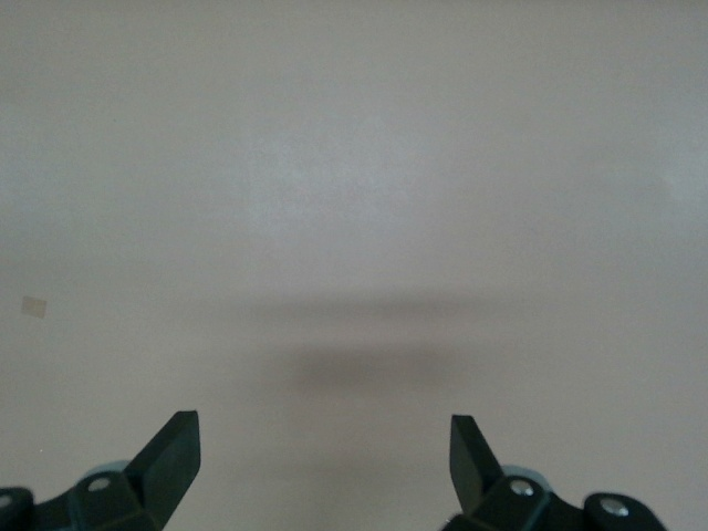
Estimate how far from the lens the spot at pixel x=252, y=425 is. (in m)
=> About 0.572 m.
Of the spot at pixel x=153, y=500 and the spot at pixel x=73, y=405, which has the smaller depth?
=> The spot at pixel x=153, y=500.
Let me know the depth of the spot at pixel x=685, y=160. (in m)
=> About 0.559 m.
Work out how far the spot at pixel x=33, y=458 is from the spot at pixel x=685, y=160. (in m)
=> About 0.951 m.
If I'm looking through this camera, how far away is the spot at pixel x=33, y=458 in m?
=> About 0.567 m.
